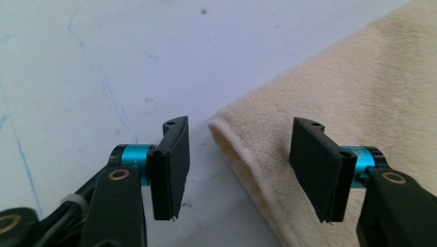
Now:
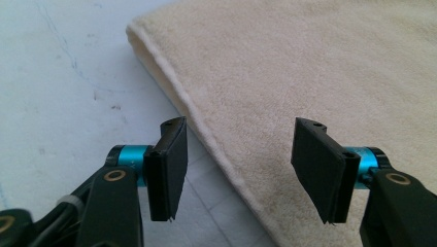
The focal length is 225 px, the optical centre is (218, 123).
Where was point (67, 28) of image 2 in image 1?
[122, 90]
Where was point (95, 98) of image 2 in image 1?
hidden
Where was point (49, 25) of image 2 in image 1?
[104, 86]
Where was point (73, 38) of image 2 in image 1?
[130, 104]
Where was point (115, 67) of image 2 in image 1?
hidden
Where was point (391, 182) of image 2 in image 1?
on the gripper
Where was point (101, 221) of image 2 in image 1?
on the gripper
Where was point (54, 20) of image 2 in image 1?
[108, 79]
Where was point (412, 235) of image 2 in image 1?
on the gripper
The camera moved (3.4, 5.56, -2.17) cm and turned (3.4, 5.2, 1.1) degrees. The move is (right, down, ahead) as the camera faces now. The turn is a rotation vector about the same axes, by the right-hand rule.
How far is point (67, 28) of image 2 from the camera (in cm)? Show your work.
Same point in image 1: (122, 90)
Lens distortion: small
Corrected for the turn = (122, 90) rotated by (-3.4, -5.2, -1.1) degrees = (97, 104)
Parallax in y = 104 − 28 = 76 px
Pixels from centre = 104 − 123 = -19 px
Depth = (focal length × move down − pixels from centre × move ahead) / parallax = (225 × 5.56 − (-19) × (-2.17)) / 76 = (1251 − 41.23) / 76 = 1209.77 / 76 = 15.9 cm
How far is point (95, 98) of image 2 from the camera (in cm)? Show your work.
Same point in image 1: hidden, so can't triangulate
Depth ≈ 13.1 cm
